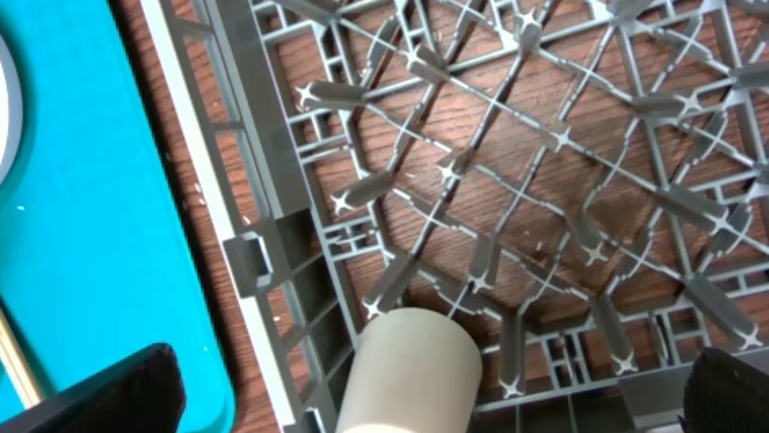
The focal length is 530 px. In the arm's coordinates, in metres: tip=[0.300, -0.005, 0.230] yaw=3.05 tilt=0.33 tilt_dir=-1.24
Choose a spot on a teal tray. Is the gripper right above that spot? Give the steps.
Teal tray: pixel (74, 234)
Going straight down, the gripper lands at: (486, 189)
Gap right in the image ≈ -0.293 m
Gap up in the image ≈ -0.042 m
Image right, in the arm's axes = (cos(yaw), sin(yaw)) = (cos(3.05), sin(3.05)) = (-0.996, 0.091)
Image up, in the arm's axes = (-sin(yaw), cos(yaw)) = (-0.091, -0.996)
Move = gap right × image right + gap up × image up = -0.293 × (-0.996, 0.091) + (-0.042) × (-0.091, -0.996) = (0.296, 0.015) m
New position = tip + move = (0.300, -0.005) + (0.296, 0.015) = (0.596, 0.010) m
Length of the move = √(0.296² + 0.015²) = 0.296 m
Lined up (within 0.02 m)? 0.296 ≥ 0.02, so no
